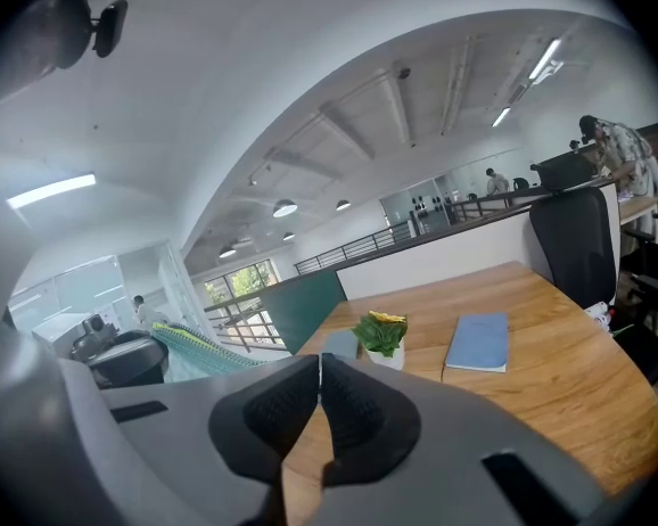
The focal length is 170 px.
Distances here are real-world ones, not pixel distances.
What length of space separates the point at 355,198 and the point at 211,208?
5.166 m

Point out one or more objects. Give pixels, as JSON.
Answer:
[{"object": "pouch", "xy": [200, 347]}]

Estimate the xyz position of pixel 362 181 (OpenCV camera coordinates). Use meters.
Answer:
(1.232, -2.964, 5.908)

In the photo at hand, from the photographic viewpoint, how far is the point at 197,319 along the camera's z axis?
6.928 feet

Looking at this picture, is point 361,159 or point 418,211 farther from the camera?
point 418,211

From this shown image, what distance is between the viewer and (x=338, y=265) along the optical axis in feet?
3.446

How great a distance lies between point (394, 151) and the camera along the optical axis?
519.1 cm

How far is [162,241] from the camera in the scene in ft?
6.496

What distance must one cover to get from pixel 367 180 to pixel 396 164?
1.179m

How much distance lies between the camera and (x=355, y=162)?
5.088 metres

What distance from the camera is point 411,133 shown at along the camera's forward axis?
171.27 inches

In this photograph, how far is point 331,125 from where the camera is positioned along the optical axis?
3028mm

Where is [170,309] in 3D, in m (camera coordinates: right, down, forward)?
(-2.615, 0.747, 2.146)

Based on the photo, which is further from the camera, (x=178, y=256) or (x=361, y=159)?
(x=361, y=159)

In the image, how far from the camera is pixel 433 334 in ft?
1.533

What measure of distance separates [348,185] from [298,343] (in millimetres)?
5849

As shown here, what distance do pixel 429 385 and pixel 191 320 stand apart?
3.139 m

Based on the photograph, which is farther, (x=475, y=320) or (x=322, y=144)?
(x=322, y=144)
